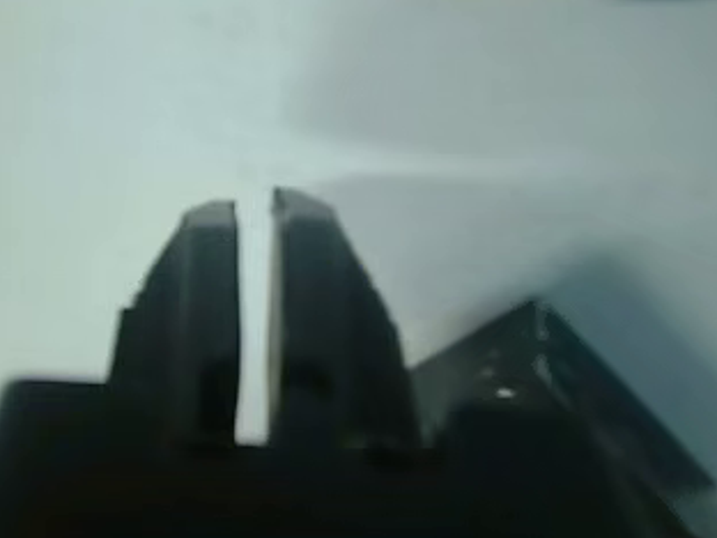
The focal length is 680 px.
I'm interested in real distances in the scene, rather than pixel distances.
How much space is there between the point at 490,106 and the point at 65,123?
3.64 inches

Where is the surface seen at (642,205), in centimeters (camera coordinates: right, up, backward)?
(4.9, 1.1, -12.7)

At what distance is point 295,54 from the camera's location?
5.08 inches

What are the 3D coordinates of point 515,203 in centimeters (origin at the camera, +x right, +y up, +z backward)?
(2.9, 1.2, -13.2)

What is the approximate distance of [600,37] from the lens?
0.384ft

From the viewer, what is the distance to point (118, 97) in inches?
5.57

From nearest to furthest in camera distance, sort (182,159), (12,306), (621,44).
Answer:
1. (621,44)
2. (182,159)
3. (12,306)

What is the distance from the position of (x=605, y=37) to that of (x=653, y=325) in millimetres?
54

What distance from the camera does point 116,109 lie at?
14.3cm

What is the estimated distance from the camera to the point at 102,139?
0.146m

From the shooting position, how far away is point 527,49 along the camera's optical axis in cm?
12.0

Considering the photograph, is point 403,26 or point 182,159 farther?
point 182,159

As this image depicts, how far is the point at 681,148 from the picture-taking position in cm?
12.2

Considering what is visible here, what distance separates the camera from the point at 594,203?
129mm

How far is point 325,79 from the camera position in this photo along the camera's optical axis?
130mm

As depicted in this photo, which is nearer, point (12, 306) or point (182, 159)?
point (182, 159)

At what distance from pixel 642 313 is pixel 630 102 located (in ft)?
0.131

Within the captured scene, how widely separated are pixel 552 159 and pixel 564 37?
2.1cm

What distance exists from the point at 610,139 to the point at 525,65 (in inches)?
0.76

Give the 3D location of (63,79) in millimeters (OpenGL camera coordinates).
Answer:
(-65, 42, -143)

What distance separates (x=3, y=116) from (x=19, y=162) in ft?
0.037

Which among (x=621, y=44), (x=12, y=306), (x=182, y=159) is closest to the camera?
(x=621, y=44)
